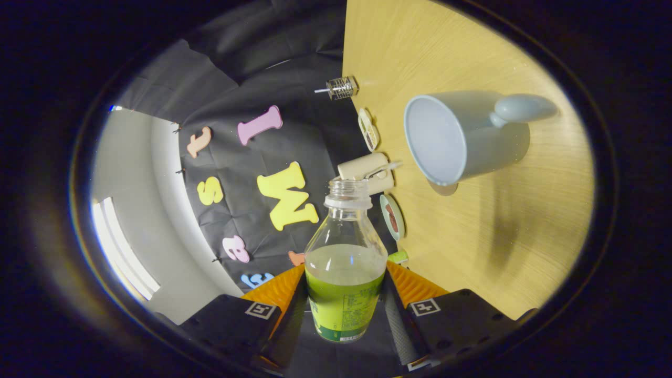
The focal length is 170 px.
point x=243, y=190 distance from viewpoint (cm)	78.5
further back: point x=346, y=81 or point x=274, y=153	point x=274, y=153
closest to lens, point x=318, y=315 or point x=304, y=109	point x=318, y=315
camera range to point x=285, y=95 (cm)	68.6
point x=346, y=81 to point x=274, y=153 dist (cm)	51.2
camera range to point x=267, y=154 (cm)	75.6
